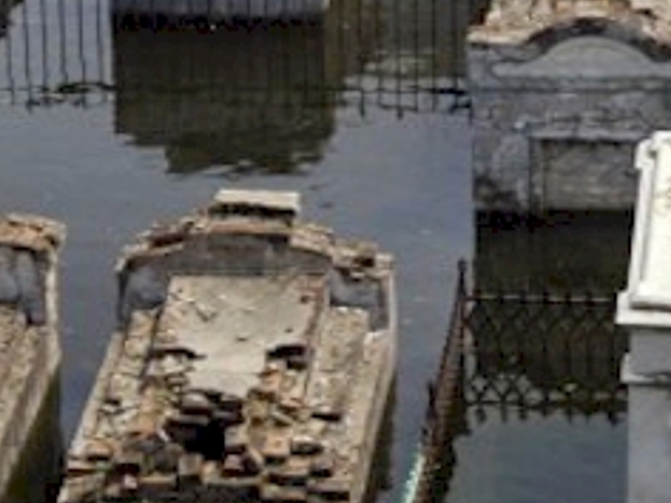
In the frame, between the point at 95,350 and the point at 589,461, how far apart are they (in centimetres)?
486

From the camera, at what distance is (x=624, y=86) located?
3504 cm

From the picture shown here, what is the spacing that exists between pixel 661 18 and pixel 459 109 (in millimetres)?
4449

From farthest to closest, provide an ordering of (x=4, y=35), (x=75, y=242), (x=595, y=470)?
(x=4, y=35) → (x=75, y=242) → (x=595, y=470)

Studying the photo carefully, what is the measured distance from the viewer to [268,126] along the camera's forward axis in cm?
3974

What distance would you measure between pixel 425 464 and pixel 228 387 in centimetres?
164

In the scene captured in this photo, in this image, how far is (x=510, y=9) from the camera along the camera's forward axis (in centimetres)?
3641

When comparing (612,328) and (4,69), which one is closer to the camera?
(612,328)

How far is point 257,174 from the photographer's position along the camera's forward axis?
38.1 meters

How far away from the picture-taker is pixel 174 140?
3929 cm

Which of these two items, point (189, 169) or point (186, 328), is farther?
point (189, 169)

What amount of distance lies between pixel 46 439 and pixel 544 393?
13.9 ft

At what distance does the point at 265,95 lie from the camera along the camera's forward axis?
1602 inches

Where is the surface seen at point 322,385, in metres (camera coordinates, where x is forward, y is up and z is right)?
(29.85, -1.06, -0.10)

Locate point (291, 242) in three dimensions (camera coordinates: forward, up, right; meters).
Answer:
(31.25, 0.07, -0.36)

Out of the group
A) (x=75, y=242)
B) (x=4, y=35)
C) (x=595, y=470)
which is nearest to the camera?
(x=595, y=470)

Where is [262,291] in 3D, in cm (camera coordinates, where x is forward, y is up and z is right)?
(3116, -33, -60)

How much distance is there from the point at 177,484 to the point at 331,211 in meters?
8.59

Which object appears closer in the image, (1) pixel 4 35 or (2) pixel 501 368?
(2) pixel 501 368

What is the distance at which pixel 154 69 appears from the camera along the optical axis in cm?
4141

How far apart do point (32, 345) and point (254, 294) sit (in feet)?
6.13

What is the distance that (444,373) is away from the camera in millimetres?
30839

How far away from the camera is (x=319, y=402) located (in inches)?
1162
